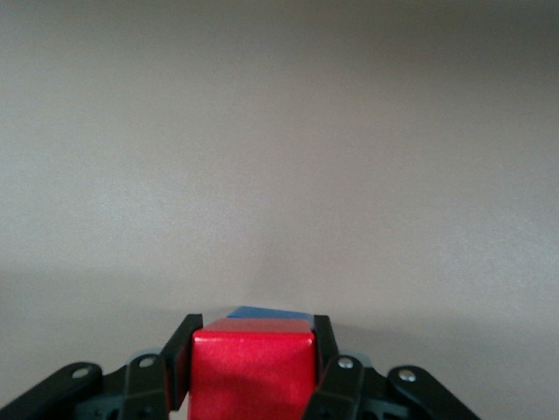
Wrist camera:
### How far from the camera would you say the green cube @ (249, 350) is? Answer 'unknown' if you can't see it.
unknown

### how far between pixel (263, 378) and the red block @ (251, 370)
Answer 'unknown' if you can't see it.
0.2 inches

